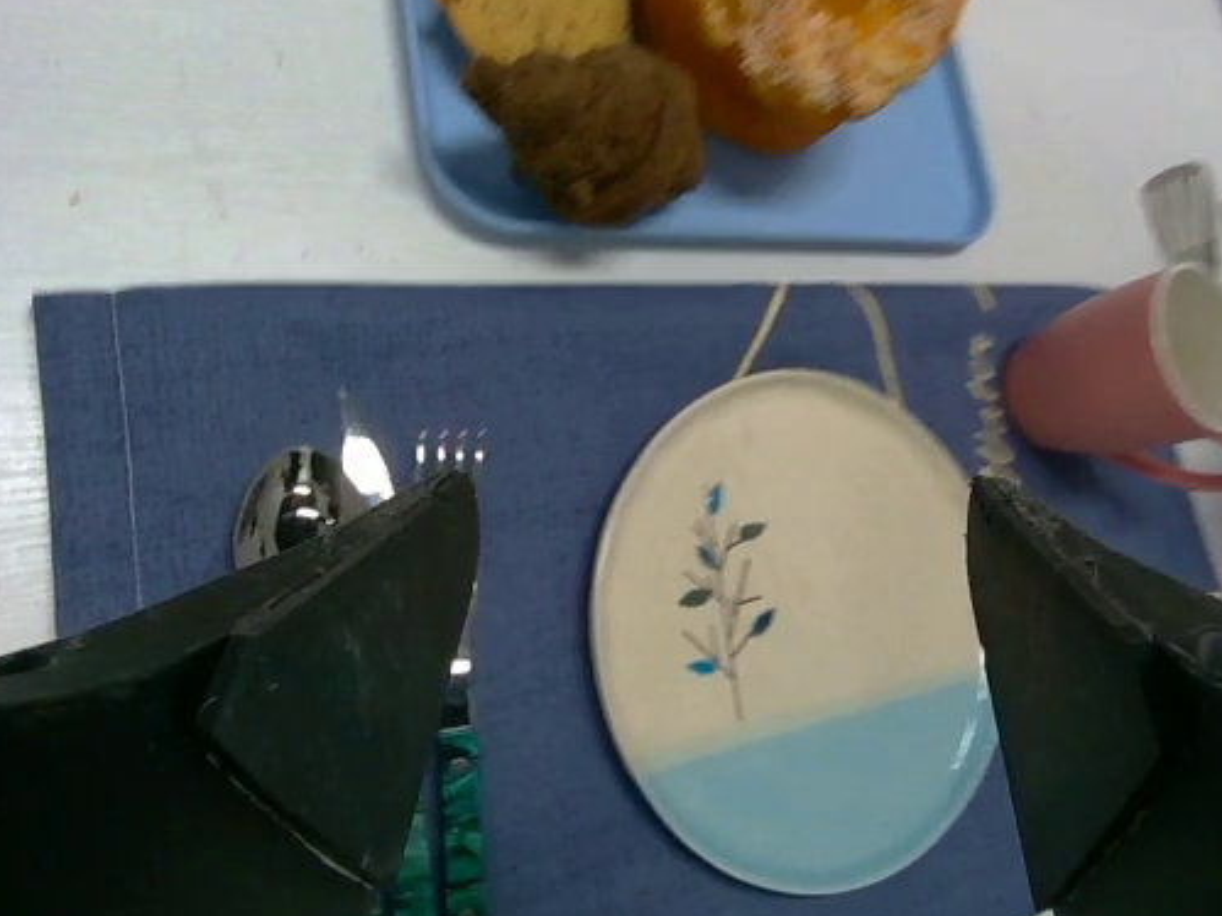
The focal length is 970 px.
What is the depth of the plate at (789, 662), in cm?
38.1
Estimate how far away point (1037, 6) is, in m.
0.616
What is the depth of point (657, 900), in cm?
33.9
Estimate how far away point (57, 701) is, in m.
0.064
